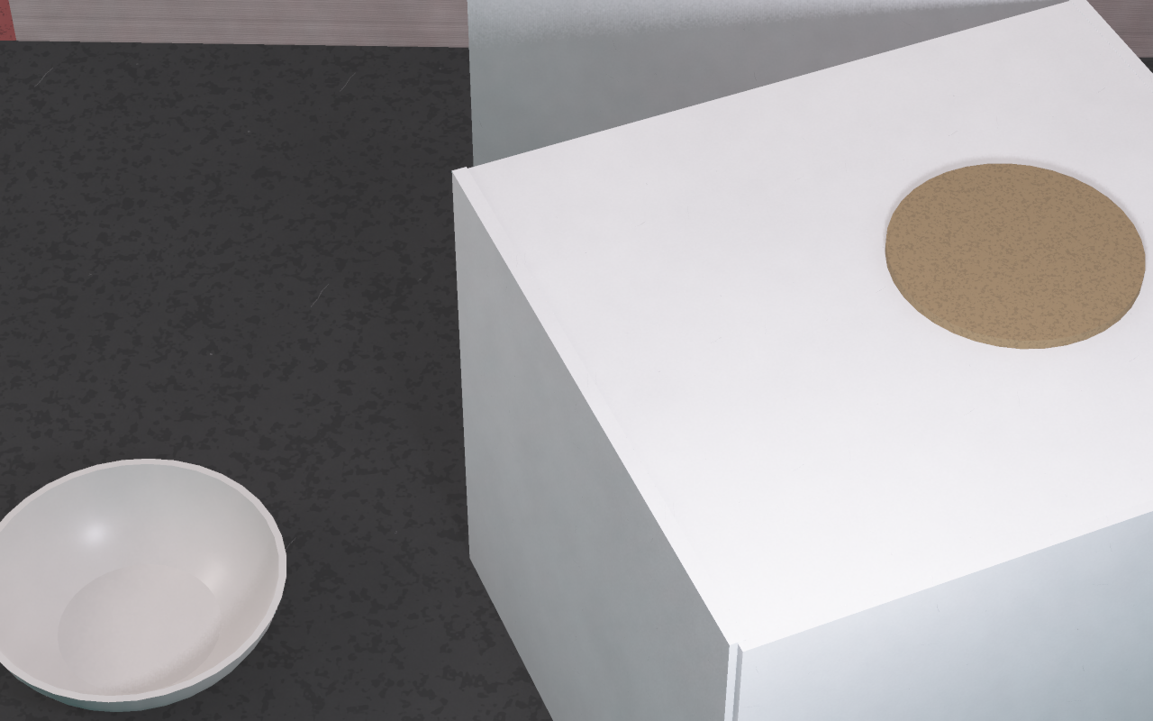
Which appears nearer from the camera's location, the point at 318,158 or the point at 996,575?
the point at 996,575

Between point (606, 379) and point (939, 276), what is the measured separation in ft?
0.40

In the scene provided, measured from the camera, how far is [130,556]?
107.0 cm

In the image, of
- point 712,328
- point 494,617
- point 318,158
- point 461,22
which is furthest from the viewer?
point 461,22

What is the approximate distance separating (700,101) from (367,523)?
227mm

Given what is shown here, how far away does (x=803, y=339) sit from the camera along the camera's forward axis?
2.838 ft

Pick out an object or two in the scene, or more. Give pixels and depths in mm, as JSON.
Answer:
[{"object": "coaster", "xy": [1015, 256], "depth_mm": 887}]

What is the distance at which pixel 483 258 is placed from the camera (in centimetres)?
91.7

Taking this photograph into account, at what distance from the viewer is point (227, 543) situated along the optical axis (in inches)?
41.81

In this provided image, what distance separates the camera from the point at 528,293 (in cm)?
88.0

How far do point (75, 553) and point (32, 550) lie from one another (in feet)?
0.06

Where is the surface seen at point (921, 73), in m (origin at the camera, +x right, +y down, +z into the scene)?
(0.128, -0.107, 0.962)

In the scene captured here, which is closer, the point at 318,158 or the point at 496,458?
the point at 496,458

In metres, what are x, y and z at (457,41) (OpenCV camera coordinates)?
(-0.078, -0.207, 1.678)

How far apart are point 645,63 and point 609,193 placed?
7.43 inches

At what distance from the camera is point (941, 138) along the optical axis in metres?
0.94

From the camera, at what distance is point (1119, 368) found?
85.6cm

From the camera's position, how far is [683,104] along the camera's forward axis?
1100 millimetres
